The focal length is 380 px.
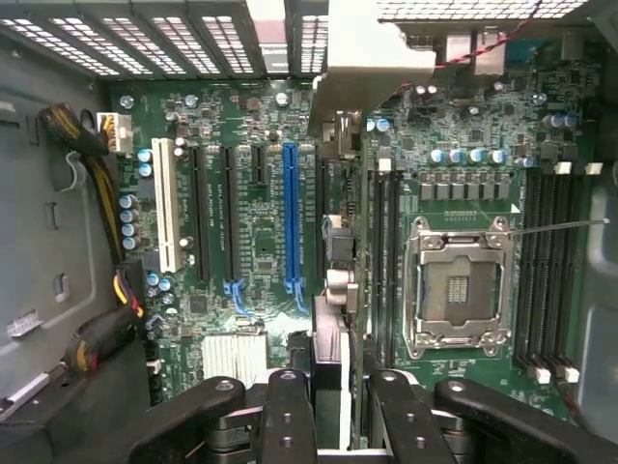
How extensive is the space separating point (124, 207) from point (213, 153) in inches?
2.68

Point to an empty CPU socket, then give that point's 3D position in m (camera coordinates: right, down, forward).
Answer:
(459, 291), at (0.106, 0.038, 0.265)

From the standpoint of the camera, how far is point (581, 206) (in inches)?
10.20

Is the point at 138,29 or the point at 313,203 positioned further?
the point at 313,203

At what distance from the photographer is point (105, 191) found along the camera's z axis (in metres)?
0.235

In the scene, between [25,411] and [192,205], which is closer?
[25,411]

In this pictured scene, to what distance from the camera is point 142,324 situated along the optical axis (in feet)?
0.833

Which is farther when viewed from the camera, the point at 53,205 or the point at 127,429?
the point at 53,205

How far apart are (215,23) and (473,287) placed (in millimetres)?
225

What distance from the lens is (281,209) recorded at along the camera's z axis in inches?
10.09

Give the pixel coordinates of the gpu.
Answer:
[330,291]

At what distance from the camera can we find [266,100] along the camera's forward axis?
9.70 inches

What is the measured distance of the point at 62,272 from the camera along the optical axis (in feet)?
0.670

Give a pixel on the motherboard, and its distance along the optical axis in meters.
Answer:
(242,233), 0.258 meters

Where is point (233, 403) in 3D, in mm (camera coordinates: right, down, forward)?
(-19, 43, 97)

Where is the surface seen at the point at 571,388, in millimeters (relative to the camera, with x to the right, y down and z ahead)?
(190, 109, 272)

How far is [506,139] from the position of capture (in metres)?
0.253

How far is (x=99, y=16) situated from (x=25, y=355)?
0.499ft

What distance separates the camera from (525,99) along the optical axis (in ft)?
0.818

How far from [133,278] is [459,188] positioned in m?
0.221
